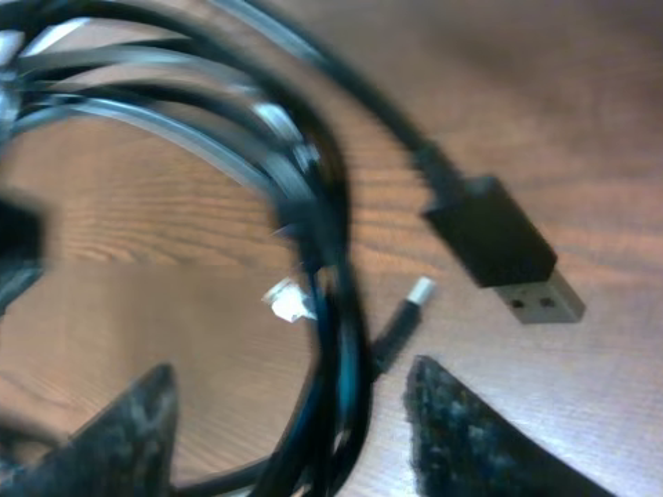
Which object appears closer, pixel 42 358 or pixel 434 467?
pixel 434 467

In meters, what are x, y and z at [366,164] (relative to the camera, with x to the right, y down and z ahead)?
(0.024, -0.060, 0.325)

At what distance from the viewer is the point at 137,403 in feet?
0.265

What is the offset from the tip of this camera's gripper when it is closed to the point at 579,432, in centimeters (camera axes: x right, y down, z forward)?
(13.4, 5.9, 14.4)

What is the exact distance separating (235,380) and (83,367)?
0.265 meters

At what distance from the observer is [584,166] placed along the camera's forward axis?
250 mm

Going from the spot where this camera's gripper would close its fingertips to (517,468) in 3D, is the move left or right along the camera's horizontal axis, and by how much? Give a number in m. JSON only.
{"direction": "right", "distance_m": 0.035}

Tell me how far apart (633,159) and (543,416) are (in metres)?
0.139

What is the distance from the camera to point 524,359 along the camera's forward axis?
0.840ft

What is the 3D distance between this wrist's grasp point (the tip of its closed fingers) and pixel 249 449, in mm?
299

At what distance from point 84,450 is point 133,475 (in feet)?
0.057

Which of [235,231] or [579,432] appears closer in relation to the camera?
[579,432]

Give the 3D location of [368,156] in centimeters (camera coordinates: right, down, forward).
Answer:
(2.5, -6.6, 32.5)

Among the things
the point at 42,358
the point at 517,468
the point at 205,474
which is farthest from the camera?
the point at 42,358

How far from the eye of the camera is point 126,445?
74mm

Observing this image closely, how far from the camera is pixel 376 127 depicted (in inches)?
12.74

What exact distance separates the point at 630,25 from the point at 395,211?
0.156 meters

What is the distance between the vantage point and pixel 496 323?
266 mm

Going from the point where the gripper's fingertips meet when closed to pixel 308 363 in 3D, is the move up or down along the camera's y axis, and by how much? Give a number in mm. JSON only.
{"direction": "down", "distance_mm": 51}

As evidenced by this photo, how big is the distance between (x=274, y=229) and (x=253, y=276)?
0.044 m

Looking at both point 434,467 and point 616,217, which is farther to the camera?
point 616,217

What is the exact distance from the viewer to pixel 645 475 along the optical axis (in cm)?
22.3

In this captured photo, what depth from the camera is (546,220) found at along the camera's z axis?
25.8 centimetres

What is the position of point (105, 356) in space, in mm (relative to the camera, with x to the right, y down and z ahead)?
(-261, 125, 491)

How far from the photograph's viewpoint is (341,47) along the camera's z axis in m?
0.349

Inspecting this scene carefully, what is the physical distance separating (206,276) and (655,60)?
34.6 centimetres

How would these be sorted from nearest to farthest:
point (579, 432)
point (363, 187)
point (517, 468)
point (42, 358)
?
point (517, 468), point (579, 432), point (363, 187), point (42, 358)
